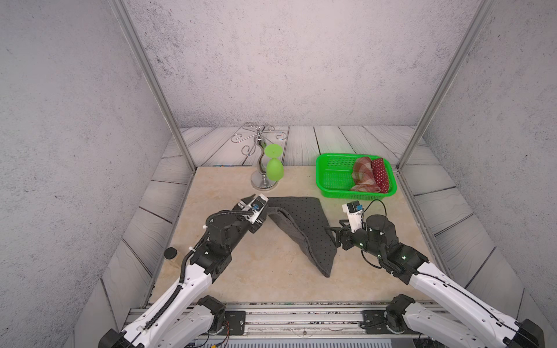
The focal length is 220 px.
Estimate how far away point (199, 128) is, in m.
1.09
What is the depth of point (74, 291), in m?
0.57
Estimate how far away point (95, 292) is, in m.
0.63
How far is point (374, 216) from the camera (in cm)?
60.7
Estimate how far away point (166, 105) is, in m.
0.96
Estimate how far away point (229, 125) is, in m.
1.08
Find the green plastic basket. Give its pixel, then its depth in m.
(334, 171), 1.202 m
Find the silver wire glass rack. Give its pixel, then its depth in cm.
(260, 181), 116.7 cm
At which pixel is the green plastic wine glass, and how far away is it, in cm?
(274, 170), 100.3 cm
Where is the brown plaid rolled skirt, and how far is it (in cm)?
(363, 174), 106.2 cm
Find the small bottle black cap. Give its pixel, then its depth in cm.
(170, 253), 81.1 cm
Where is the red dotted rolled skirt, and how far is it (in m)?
(379, 174), 1.071 m
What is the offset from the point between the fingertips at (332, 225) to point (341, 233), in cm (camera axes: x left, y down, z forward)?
-0.7, 0.8, -9.4
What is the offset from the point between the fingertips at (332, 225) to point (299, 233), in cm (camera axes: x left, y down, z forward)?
11.3, 3.4, 1.9
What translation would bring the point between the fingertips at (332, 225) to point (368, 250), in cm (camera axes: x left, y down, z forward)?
-7.5, 4.7, -13.5
